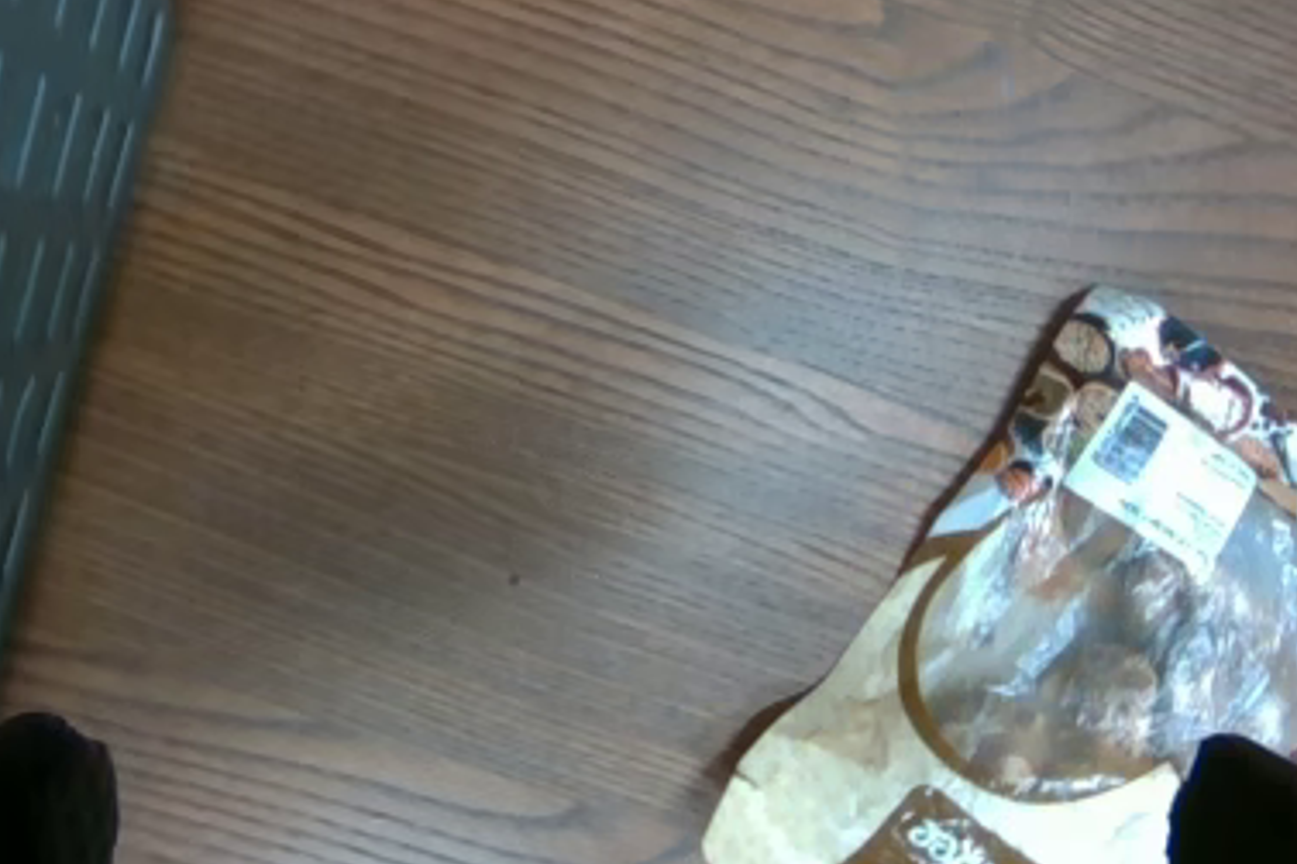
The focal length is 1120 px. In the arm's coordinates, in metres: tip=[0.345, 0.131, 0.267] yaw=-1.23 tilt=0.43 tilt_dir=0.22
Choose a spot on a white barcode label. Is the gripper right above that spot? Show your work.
White barcode label: pixel (1161, 476)
Where the gripper would land: (584, 466)
Offset right in the picture: about 0.179 m
Offset up in the picture: about 0.001 m
Picture right, in the arm's axes = (cos(yaw), sin(yaw)) = (cos(-1.23), sin(-1.23)) = (0.334, -0.942)
Picture up, in the arm's axes = (-sin(yaw), cos(yaw)) = (0.942, 0.334)
Move = offset right * picture right + offset up * picture up = 0.179 * (0.334, -0.942) + 0.001 * (0.942, 0.334) = (0.061, -0.168) m
Target = tip + move = (0.345, 0.131) + (0.061, -0.168) = (0.406, -0.037) m
Length of the move = sqrt(0.061^2 + (-0.168)^2) = 0.179 m
Lined up (within 0.02 m)? 0.179 >= 0.02, so no
